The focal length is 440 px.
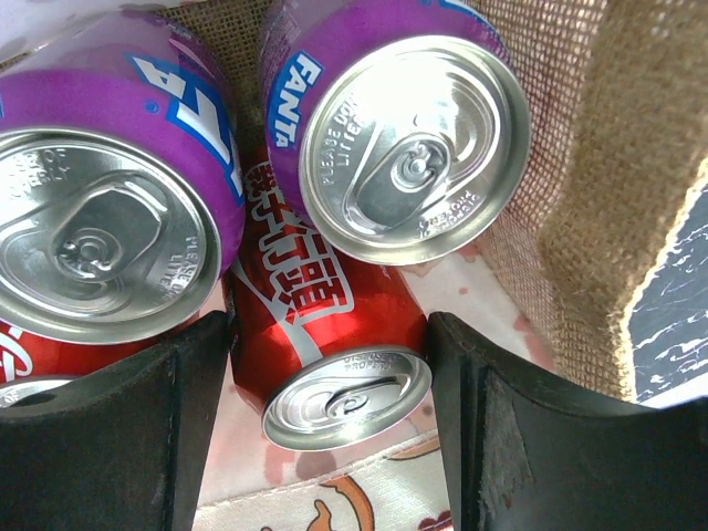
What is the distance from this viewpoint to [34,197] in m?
0.08

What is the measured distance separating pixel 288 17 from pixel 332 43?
33 millimetres

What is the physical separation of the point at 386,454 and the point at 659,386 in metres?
0.43

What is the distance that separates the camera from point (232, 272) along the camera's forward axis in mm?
129

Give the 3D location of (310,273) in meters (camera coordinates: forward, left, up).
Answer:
(0.117, 0.012, -0.001)

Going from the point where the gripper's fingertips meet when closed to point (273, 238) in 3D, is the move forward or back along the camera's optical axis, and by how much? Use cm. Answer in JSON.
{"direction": "back", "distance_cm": 2.3}

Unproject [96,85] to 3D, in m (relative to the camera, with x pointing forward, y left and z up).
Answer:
(0.084, 0.050, 0.036)

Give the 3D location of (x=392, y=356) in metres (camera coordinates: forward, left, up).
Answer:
(0.117, -0.010, -0.023)

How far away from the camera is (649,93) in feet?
0.22

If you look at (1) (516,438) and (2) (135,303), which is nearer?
(1) (516,438)

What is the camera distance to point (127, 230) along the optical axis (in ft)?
0.30

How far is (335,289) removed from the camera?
0.378 feet

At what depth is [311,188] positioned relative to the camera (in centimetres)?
9.6

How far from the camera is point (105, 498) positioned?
0.07 metres

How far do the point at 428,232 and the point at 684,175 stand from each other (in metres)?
0.06

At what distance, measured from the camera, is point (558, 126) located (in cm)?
9.1

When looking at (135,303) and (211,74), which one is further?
(211,74)

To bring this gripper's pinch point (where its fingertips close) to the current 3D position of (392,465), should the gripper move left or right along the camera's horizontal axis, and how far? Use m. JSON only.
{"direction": "right", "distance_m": 0.021}

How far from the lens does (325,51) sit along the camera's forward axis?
8.6cm

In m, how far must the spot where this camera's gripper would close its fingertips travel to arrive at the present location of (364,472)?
0.06

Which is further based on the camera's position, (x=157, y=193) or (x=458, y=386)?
(x=458, y=386)

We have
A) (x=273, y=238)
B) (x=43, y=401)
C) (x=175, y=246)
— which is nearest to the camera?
(x=43, y=401)

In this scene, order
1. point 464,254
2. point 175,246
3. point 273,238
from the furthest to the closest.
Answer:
point 464,254, point 273,238, point 175,246

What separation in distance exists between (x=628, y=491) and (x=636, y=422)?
1.3 cm

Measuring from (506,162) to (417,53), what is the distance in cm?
3.4

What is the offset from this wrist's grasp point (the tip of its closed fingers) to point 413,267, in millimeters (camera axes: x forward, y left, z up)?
(48, -34, 18)

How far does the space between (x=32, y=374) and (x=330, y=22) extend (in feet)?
0.36
